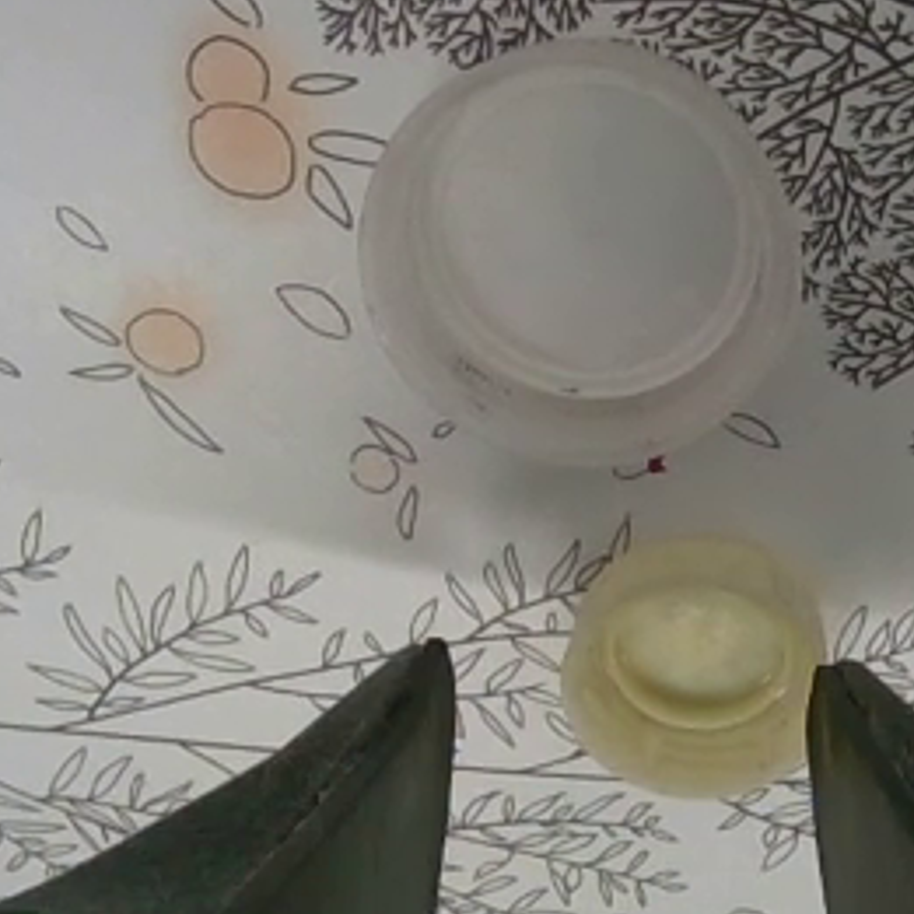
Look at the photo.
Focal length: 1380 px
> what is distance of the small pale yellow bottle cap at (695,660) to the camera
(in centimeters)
15.8
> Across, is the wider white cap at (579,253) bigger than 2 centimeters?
yep
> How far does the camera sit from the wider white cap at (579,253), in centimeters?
13.6
